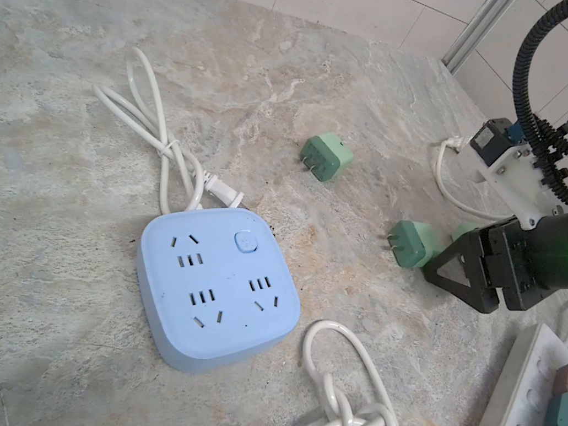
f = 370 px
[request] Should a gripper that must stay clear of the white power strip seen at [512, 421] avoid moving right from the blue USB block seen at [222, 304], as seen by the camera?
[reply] yes
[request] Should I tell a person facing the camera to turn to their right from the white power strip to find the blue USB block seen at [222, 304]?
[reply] yes
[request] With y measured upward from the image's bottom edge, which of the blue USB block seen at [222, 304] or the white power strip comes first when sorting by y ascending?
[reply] the white power strip
